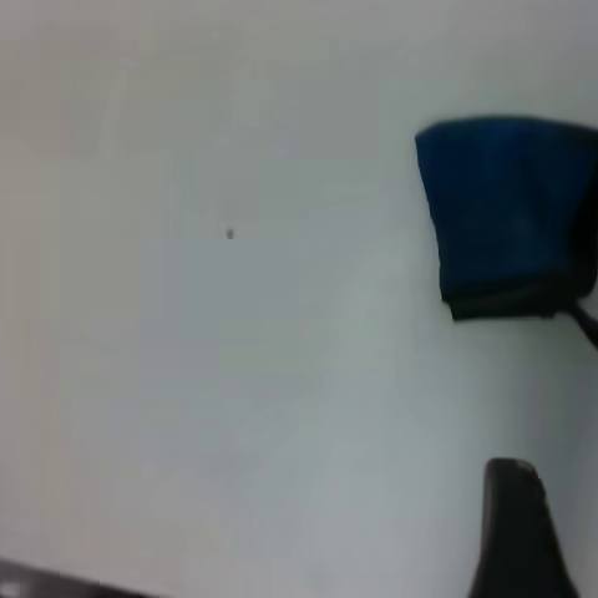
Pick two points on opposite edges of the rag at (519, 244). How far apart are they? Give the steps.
Physical size ≈ 11.5 cm
Opposite edges: (516, 116), (522, 317)
Size in the image = √((522 - 516)² + (317 - 116)²) = 201 px
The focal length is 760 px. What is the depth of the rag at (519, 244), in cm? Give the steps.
Depth = focal length × physical size / size in the image = 760 × 11.5 / 201 = 43.5 cm
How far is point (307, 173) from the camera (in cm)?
44.9
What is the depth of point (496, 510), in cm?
10.7
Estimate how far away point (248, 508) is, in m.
0.471
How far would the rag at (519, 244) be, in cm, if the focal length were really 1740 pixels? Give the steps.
Depth = focal length × physical size / size in the image = 1740 × 11.5 / 201 = 99.6 cm
